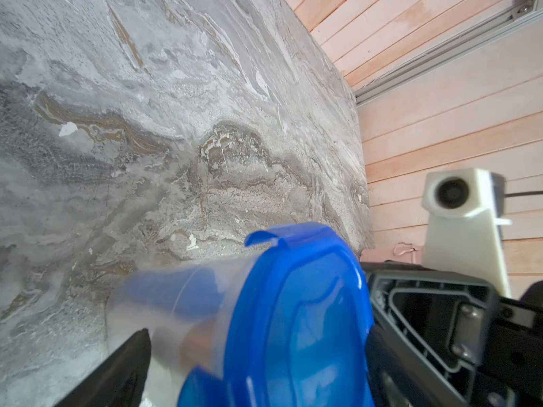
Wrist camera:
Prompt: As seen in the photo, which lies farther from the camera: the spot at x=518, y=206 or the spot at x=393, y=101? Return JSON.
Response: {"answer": "spot at x=393, y=101"}

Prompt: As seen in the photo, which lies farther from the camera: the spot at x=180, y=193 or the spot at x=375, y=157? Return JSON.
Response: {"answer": "spot at x=375, y=157"}

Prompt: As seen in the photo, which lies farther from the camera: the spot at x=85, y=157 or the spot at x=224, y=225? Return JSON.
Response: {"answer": "spot at x=224, y=225"}

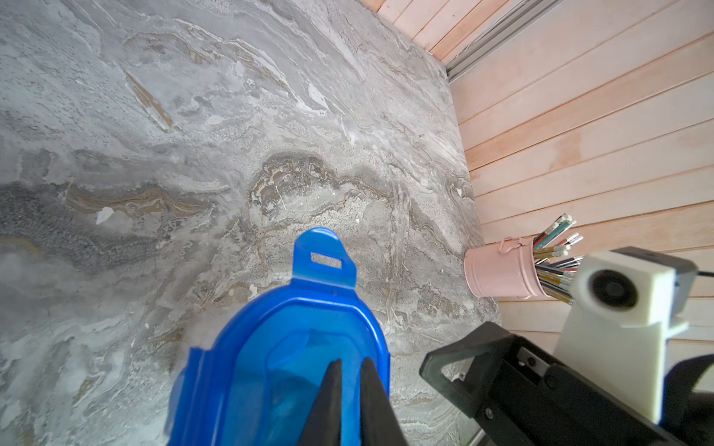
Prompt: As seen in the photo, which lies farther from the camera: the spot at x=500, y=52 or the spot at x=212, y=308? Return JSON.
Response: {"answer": "spot at x=500, y=52"}

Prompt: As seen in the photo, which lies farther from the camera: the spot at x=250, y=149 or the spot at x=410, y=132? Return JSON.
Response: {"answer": "spot at x=410, y=132"}

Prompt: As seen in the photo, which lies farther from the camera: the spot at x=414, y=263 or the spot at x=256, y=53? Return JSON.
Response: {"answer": "spot at x=414, y=263"}

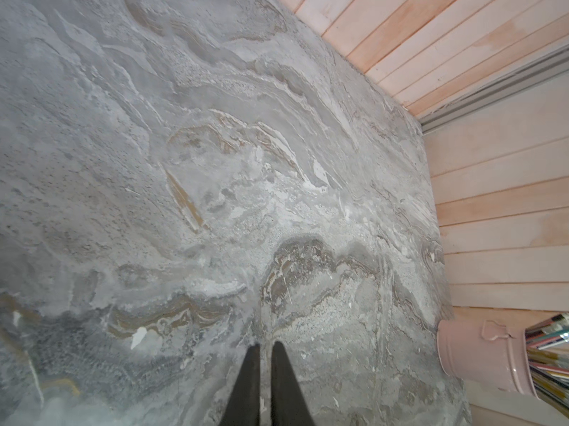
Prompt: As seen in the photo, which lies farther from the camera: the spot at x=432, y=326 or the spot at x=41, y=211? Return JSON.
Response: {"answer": "spot at x=432, y=326"}

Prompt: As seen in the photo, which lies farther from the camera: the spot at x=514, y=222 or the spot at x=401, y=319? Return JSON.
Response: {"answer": "spot at x=514, y=222"}

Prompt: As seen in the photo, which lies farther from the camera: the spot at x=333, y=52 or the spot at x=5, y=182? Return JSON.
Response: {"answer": "spot at x=333, y=52"}

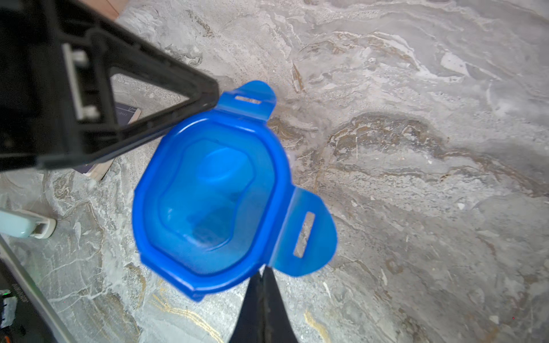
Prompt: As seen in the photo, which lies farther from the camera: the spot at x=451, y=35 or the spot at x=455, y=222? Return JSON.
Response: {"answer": "spot at x=451, y=35"}

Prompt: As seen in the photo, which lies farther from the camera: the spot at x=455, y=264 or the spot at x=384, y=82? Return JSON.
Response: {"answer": "spot at x=384, y=82"}

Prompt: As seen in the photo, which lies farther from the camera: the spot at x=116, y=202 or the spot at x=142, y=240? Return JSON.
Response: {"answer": "spot at x=116, y=202"}

